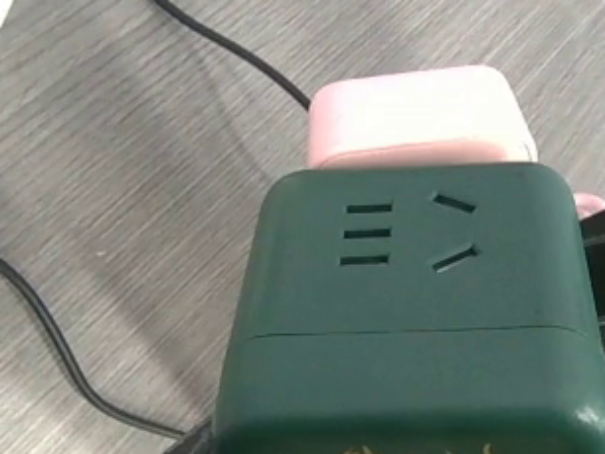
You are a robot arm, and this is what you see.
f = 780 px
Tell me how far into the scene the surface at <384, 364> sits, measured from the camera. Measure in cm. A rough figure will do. 10 centimetres
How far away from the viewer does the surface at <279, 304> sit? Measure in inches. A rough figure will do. 5 inches
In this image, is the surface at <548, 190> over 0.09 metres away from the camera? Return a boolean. True
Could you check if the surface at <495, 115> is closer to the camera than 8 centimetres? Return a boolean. False
